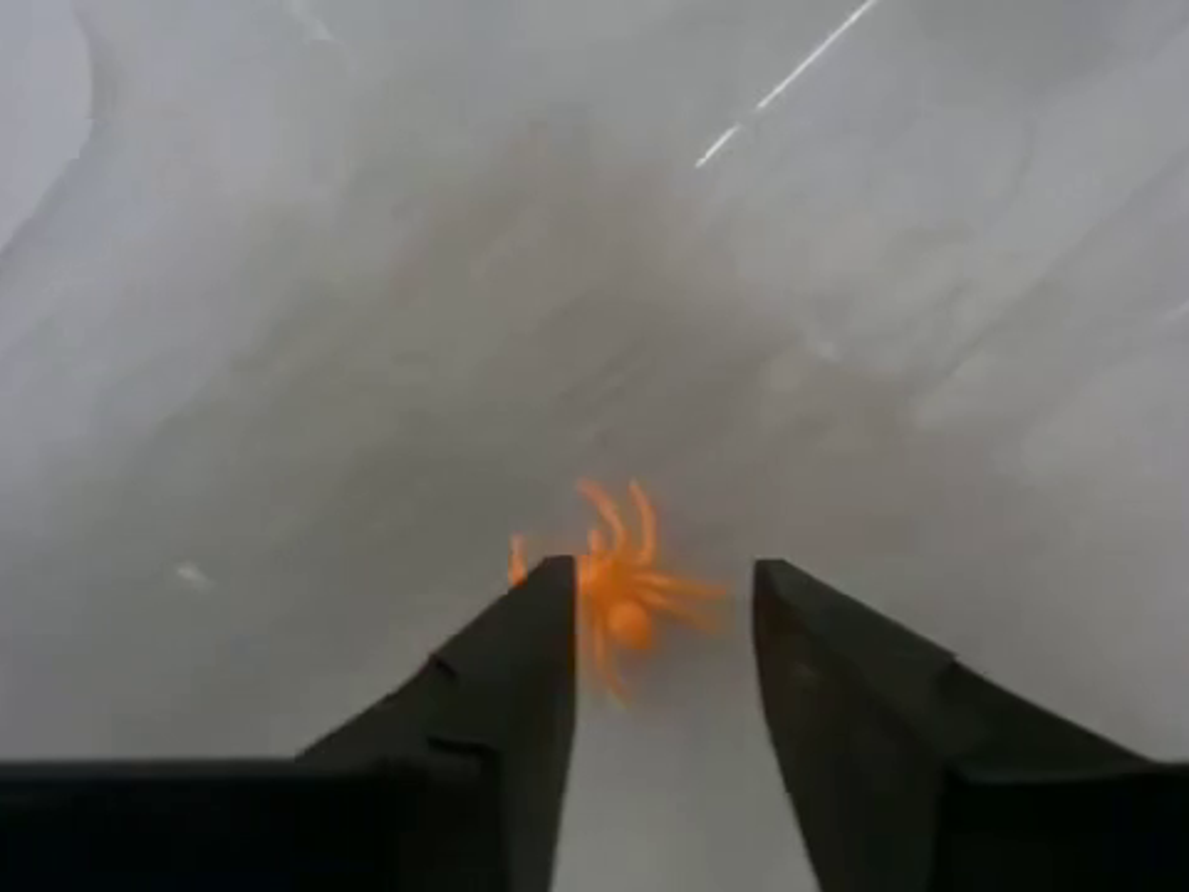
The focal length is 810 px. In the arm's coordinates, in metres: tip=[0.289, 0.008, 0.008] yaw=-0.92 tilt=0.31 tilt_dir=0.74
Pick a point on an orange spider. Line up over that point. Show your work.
Orange spider: at (613, 595)
Going straight down, the gripper lands at: (663, 572)
Error right in the picture ≈ -0.007 m
Error up in the picture ≈ -0.003 m
Picture right, in the arm's axes = (cos(yaw), sin(yaw)) = (cos(-0.92), sin(-0.92)) = (0.606, -0.796)
Picture up, in the arm's axes = (-sin(yaw), cos(yaw)) = (0.796, 0.606)
Move = error right × picture right + error up × picture up = -0.007 × (0.606, -0.796) + (-0.003) × (0.796, 0.606) = (-0.007, 0.004) m
Target = tip + move = (0.289, 0.008) + (-0.007, 0.004) = (0.282, 0.012) m
Length of the move = √((-0.007)² + 0.004²) = 0.008 m
Lined up before moving (within 0.02 m)? 0.008 < 0.02, so yes
